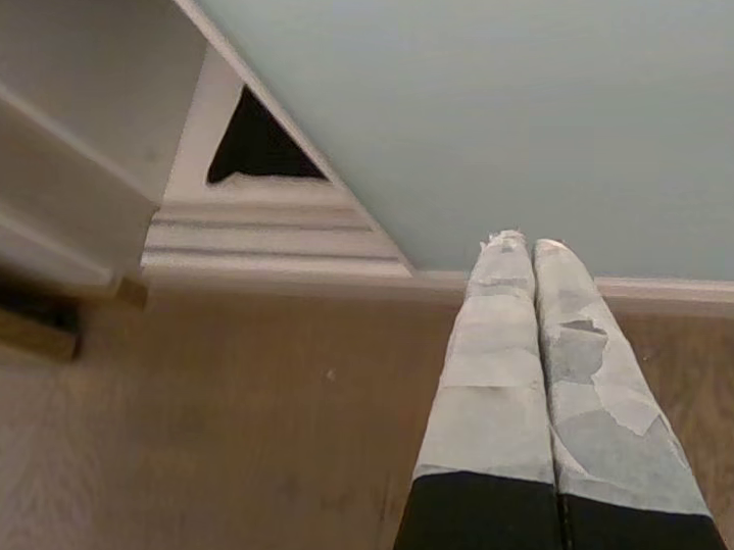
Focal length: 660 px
**How far away from the viewer does the spot at (356, 275) sit? Reply in plain English.**
From the viewpoint of this photo, the spot at (356, 275) is 85.7 centimetres away.

**Order the spot at (410, 396) and the spot at (544, 217) by distance to the camera: which is closest? Reply in plain English.**
The nearer to the camera, of the spot at (410, 396) and the spot at (544, 217), is the spot at (544, 217).

**Which one is more in the foreground, the spot at (125, 466) or the spot at (397, 258)? Reply in plain English.**
Looking at the spot at (125, 466) and the spot at (397, 258), the camera sits closer to the spot at (397, 258).

**Give me the depth of the spot at (148, 31). Reply in plain English.**
Seen from the camera, the spot at (148, 31) lies at a depth of 93.7 centimetres.

**How far does the camera sit from the spot at (101, 107)? Reply in plain English.**
Along the camera's viewing axis, the spot at (101, 107) is 87.6 centimetres out.

**Find the real distance, not the image one, between the spot at (410, 396) and the spot at (397, 258). Reply in plain English.**
The actual distance between the spot at (410, 396) and the spot at (397, 258) is close to 18.3 centimetres.

**The spot at (356, 275) to the spot at (148, 31), how far? Reply in plain English.**
A straight line from the spot at (356, 275) to the spot at (148, 31) would be 43.4 centimetres long.

